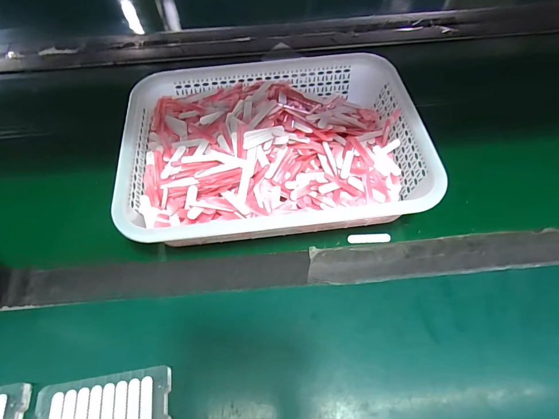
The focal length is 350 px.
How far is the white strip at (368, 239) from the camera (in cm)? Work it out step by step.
Endpoints: (347, 239), (391, 237)
Real size ~ 5.4 cm
Size in the image = sqrt((391 - 347)**2 + (239 - 237)**2) = 44 px
Distance from the camera = focal length * real size / size in the image = 350 * 5.4 / 44 = 43.0 cm
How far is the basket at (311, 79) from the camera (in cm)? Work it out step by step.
Endpoints: (111, 201), (445, 167)
Real size ~ 44.0 cm
Size in the image = sqrt((445 - 111)**2 + (201 - 167)**2) = 336 px
Distance from the camera = focal length * real size / size in the image = 350 * 44.0 / 336 = 45.8 cm
